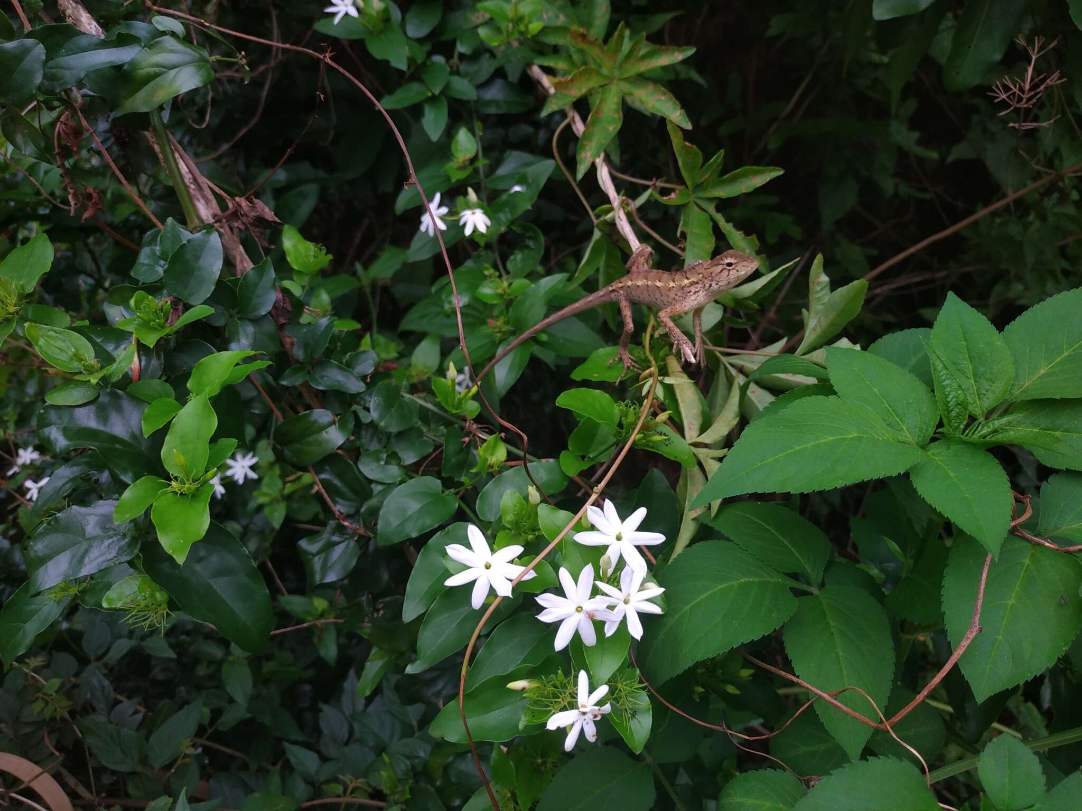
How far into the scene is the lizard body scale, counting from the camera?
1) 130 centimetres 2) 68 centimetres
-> 2
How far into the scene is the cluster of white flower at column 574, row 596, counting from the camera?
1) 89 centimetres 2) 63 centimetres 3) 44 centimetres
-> 3
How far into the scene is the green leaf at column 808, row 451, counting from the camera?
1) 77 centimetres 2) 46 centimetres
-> 2
